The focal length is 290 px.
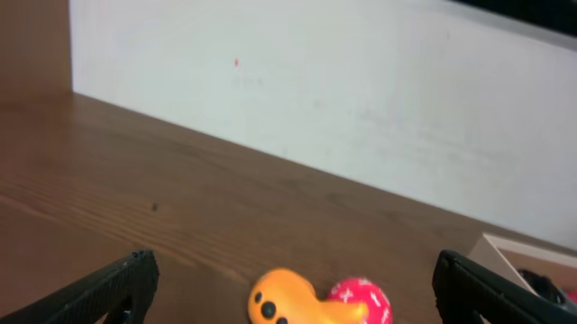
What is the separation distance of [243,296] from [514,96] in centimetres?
56.9

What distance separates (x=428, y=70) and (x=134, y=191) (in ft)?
1.721

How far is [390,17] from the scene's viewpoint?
1.654 feet

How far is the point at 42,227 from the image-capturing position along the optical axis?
12.20 inches

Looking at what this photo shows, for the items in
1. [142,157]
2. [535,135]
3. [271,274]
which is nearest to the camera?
[271,274]

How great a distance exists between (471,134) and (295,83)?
35.6 cm

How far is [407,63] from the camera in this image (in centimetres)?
52.7

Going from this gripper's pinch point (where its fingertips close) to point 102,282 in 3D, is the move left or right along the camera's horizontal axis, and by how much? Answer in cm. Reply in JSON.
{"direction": "left", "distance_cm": 4.6}

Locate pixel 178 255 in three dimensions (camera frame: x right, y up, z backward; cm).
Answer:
(-12.6, -10.4, -32.9)

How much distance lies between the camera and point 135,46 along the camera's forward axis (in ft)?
1.905

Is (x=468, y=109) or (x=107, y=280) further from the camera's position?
(x=468, y=109)

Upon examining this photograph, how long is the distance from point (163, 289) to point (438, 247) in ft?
1.404

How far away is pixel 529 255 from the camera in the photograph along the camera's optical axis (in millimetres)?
360

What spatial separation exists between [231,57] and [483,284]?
568 mm

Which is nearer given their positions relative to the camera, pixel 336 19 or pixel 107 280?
pixel 107 280

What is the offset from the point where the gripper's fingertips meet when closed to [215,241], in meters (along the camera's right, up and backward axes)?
(-0.093, -0.064, -0.268)

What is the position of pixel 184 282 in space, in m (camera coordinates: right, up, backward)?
(-0.109, -0.123, -0.299)

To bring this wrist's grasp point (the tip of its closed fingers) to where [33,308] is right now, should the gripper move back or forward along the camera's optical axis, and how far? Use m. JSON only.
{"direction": "back", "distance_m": 0.036}

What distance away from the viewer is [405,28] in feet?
1.663

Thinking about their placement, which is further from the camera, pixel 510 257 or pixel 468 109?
pixel 468 109

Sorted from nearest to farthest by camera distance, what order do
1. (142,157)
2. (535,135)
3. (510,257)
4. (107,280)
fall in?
(107,280) → (510,257) → (142,157) → (535,135)

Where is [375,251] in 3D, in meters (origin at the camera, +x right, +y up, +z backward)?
(0.126, -0.132, -0.435)

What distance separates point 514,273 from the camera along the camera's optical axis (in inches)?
11.69

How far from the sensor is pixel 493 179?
0.596 meters

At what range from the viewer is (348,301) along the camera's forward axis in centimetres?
26.8

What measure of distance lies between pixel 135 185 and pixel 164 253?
13.8cm

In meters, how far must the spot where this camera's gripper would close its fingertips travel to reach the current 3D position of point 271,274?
0.188
